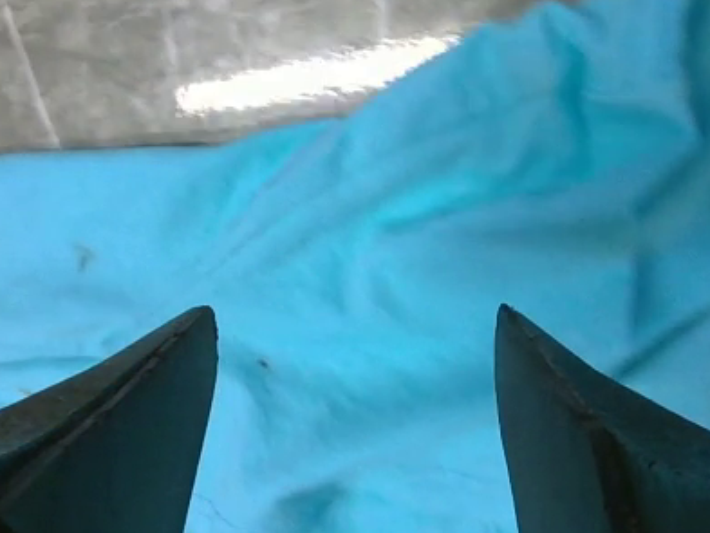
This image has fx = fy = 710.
[request] Of pixel [456, 17] and pixel [44, 136], which one is farther from the camera?
[reply] Pixel [44, 136]
[request] Using depth, how far is pixel [680, 273] from pixel [44, 136]?
[reply] 0.224m
[request] I'd like the distance from the camera to pixel [416, 140].
[reply] 0.198m
